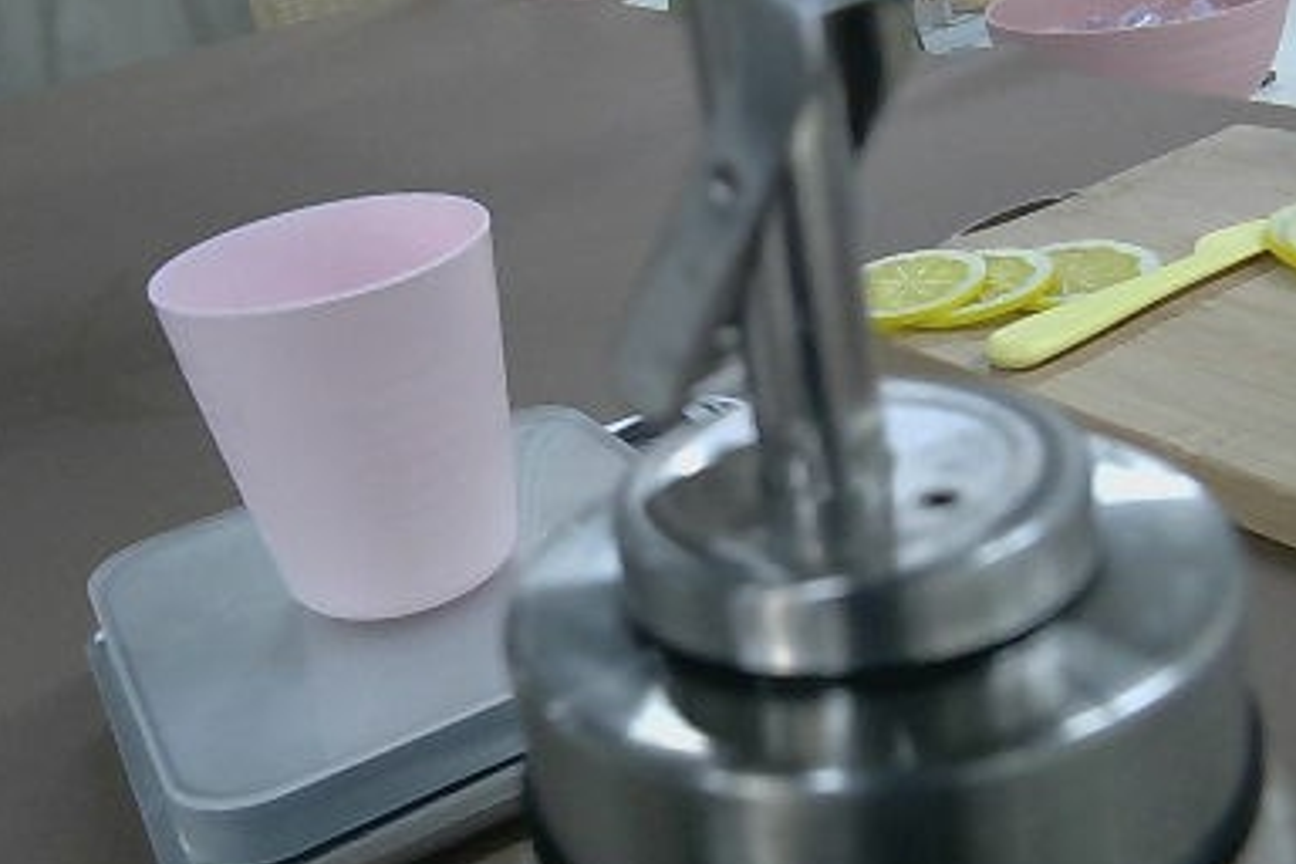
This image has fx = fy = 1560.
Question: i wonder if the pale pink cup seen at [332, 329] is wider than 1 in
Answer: Yes.

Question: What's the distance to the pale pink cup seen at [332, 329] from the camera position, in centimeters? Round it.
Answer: 32 cm.

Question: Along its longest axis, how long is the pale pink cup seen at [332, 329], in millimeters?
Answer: 104 mm.

